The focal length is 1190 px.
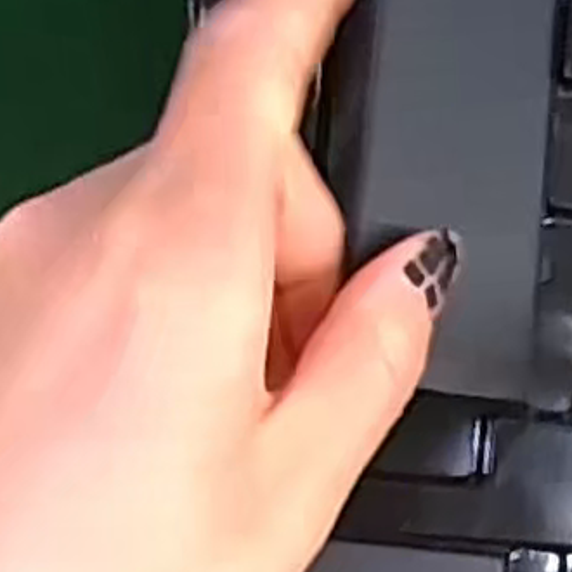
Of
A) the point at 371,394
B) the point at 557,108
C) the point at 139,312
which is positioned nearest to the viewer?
the point at 139,312

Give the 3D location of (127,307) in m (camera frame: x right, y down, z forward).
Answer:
(-0.022, 0.003, 0.170)

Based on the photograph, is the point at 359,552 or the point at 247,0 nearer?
the point at 247,0

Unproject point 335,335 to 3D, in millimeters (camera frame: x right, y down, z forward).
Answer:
(8, 8, 200)

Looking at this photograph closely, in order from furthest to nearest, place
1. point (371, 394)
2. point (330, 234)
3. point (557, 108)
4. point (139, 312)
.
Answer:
point (557, 108) > point (330, 234) > point (371, 394) > point (139, 312)

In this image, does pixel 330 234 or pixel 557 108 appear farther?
pixel 557 108

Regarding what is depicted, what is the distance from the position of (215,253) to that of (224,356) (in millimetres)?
15

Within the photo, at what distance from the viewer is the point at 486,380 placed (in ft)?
0.759

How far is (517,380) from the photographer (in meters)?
0.233

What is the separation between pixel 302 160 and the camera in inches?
8.66

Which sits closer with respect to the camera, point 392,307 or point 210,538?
point 210,538

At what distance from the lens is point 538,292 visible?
24.0 cm

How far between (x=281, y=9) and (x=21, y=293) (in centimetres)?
6.2

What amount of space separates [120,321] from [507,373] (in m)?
0.092

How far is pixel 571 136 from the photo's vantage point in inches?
9.80

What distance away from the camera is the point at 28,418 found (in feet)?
0.566

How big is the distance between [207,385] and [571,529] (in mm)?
102

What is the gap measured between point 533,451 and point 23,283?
0.371 feet

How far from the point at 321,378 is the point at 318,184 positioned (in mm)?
43

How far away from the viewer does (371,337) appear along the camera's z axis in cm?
20.0

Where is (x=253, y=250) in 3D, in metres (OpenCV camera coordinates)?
(-0.005, -0.005, 0.176)

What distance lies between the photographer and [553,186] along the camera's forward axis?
0.247 metres

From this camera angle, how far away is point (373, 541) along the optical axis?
239mm
